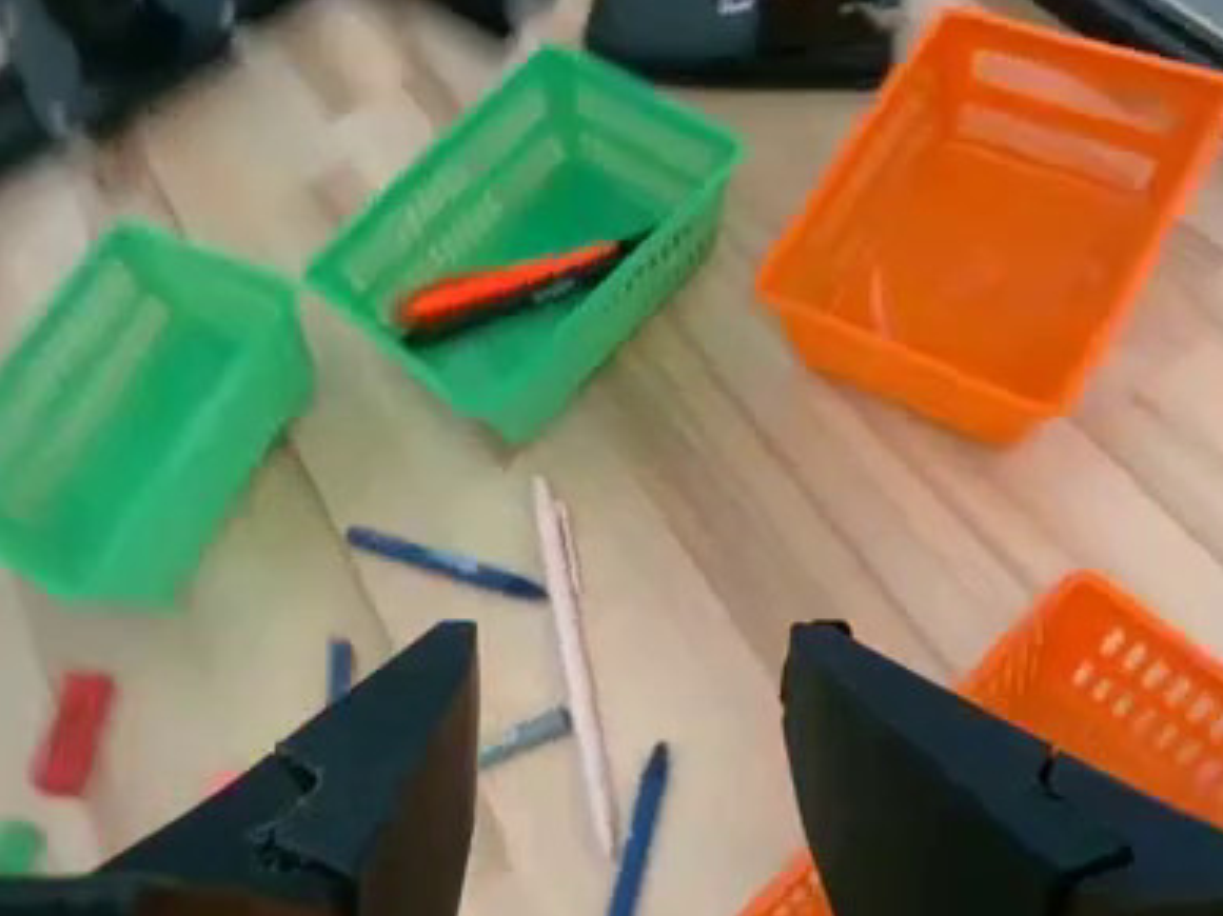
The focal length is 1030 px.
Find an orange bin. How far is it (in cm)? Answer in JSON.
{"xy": [965, 257], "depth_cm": 41.2}
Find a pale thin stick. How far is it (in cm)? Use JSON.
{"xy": [557, 548], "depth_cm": 39.7}
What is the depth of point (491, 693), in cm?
38.2
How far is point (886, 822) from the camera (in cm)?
8.2
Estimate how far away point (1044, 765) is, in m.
0.073
